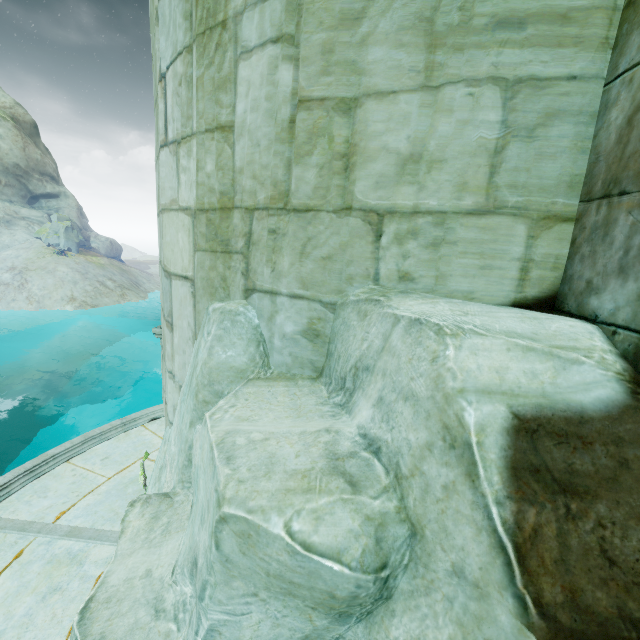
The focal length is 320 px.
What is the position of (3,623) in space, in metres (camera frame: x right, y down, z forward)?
(-4.05, 3.88, 4.09)

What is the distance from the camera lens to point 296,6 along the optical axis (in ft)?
3.88

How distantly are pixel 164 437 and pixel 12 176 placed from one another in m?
69.6

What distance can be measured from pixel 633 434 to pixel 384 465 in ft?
1.87

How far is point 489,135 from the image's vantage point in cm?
102

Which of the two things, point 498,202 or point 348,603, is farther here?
point 498,202

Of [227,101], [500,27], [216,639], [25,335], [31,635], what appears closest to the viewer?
[216,639]

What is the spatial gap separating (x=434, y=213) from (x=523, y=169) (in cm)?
29

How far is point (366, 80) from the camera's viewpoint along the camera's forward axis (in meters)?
1.12

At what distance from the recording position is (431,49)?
3.37ft

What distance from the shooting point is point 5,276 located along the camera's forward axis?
40.0 meters

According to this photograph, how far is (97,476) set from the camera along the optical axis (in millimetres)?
6660

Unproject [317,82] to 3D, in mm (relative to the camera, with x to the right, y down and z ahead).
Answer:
(-9, -877, 1182)

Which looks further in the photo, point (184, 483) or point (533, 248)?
point (184, 483)

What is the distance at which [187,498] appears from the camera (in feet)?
4.88

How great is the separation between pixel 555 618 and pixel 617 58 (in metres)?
1.39

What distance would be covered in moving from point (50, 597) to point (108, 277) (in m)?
53.4

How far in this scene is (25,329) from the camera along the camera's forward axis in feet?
122

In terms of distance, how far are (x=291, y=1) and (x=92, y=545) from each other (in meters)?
7.24

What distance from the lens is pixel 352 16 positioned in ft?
3.62

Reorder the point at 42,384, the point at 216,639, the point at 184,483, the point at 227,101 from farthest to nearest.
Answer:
the point at 42,384, the point at 184,483, the point at 227,101, the point at 216,639

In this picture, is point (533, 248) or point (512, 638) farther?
point (533, 248)

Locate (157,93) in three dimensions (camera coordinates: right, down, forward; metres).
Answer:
(-1.08, -1.50, 2.12)
